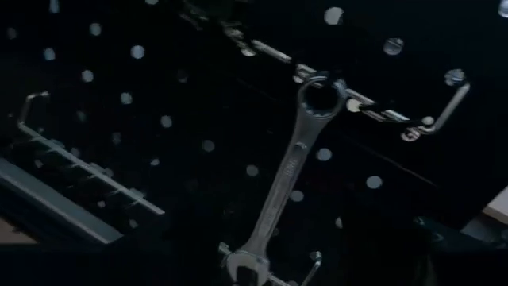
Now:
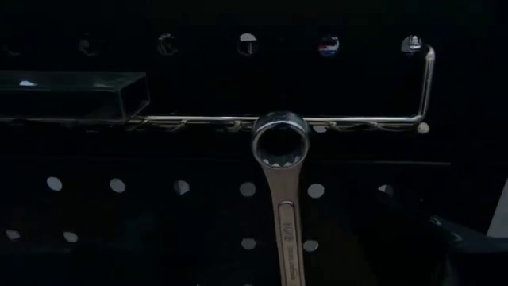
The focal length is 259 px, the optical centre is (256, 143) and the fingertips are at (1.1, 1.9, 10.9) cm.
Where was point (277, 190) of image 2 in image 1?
[299, 133]
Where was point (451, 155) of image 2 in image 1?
[437, 174]
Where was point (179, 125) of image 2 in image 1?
[254, 50]
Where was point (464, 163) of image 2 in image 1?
[444, 186]
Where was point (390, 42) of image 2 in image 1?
[440, 66]
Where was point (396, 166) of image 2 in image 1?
[393, 165]
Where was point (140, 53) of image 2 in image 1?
out of view
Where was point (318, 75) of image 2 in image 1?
[374, 66]
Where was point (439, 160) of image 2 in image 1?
[427, 174]
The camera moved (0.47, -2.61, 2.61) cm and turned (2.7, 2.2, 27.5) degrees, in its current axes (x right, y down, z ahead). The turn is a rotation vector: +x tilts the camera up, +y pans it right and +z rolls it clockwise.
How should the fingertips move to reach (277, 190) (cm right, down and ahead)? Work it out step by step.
Match in image 1: (299, 133)
Lens distortion: small
With the camera's turn undone = (299, 133) rotated by (-2.7, -2.2, -27.5) degrees = (283, 129)
Disparity in y = 129 - 190 = -61 px
Pixels from centre = 129 - 143 = -14 px
Depth = (focal length * move down - pixels from centre * move ahead) / disparity = (259 * (-2.61) - (-14) * 2.61) / (-61) = (-675.99 - (-36.54)) / (-61) = -639.45 / (-61) = 10.5 cm
Right of the camera = (x - centre x) * depth / focal length = (277 - 256) * 10.5 / 259 = 0.9 cm
Down from the camera = (y - centre y) * depth / focal length = (190 - 143) * 10.5 / 259 = 1.9 cm
Offset = (right, down, depth) - fingertips = (0.9, 1.9, 10.5) - (1.1, 1.9, 10.9) = (-0.2, 0.0, -0.4) cm
If I closed now, would that point be between the fingertips? yes
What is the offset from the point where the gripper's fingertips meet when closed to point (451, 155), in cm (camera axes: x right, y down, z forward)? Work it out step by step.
Match in image 1: (437, 174)
Lens distortion: small
With the camera's turn undone = (437, 174) rotated by (-2.7, -2.2, -27.5) degrees = (420, 102)
Disparity in y = 102 - 155 = -53 px
Pixels from centre = 102 - 143 = -41 px
Depth = (focal length * move down - pixels from centre * move ahead) / disparity = (259 * (-2.61) - (-41) * 2.61) / (-53) = (-675.99 - (-107.01)) / (-53) = -568.98 / (-53) = 10.7 cm
Right of the camera = (x - centre x) * depth / focal length = (451 - 256) * 10.7 / 259 = 8.1 cm
Down from the camera = (y - centre y) * depth / focal length = (155 - 143) * 10.7 / 259 = 0.5 cm
Offset = (right, down, depth) - fingertips = (8.1, 0.5, 10.7) - (1.1, 1.9, 10.9) = (7.0, -1.4, -0.2) cm
If I closed now, would that point be between the fingertips? no
